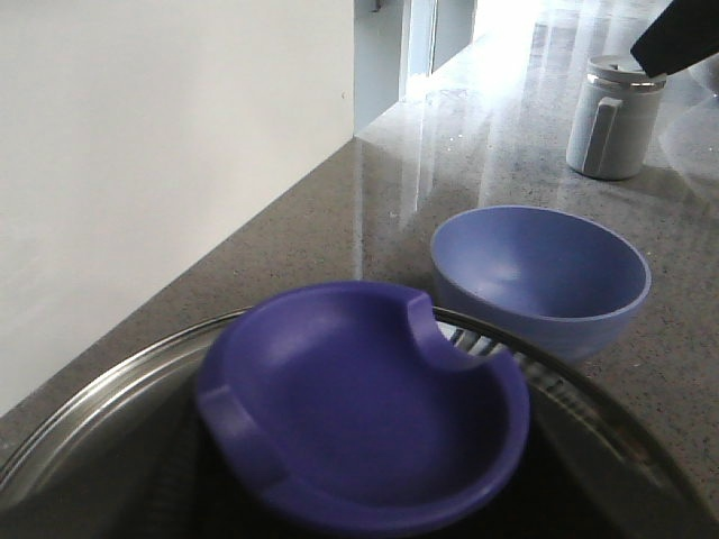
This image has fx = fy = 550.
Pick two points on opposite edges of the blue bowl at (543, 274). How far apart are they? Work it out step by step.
Real size ≈ 14.8 cm
Opposite edges: (438, 228), (634, 316)
Apparent size = sqrt((634 - 438)^2 + (316 - 228)^2) = 215 px
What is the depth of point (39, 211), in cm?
33.9
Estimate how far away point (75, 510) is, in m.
0.068
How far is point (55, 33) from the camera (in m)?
0.325
